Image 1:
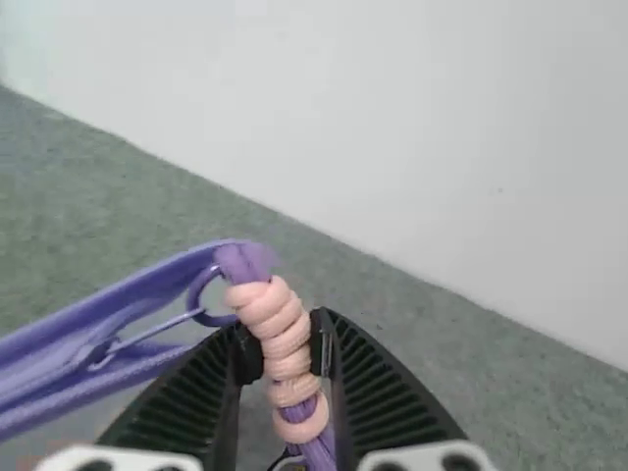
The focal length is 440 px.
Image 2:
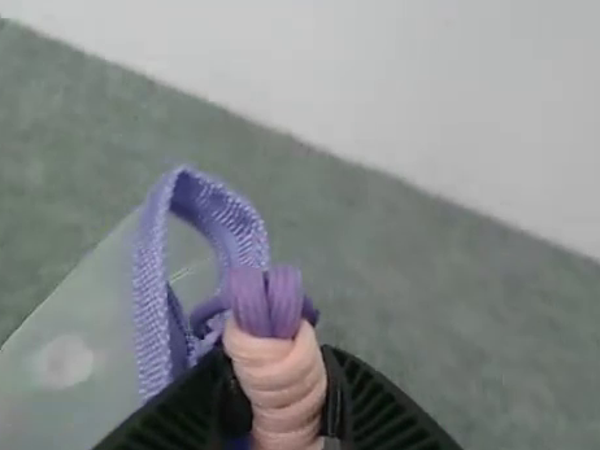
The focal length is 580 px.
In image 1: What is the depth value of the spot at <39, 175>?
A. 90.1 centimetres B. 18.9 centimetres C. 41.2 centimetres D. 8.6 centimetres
C
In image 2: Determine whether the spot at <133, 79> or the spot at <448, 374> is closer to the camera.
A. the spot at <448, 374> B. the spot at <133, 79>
A
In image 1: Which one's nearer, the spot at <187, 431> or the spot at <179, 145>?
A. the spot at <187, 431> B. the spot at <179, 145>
A
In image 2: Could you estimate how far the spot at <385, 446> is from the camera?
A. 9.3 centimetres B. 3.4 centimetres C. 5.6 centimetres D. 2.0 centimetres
A
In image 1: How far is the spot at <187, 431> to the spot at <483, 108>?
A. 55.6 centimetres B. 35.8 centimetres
B
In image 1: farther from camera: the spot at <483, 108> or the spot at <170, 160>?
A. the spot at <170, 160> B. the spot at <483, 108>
A
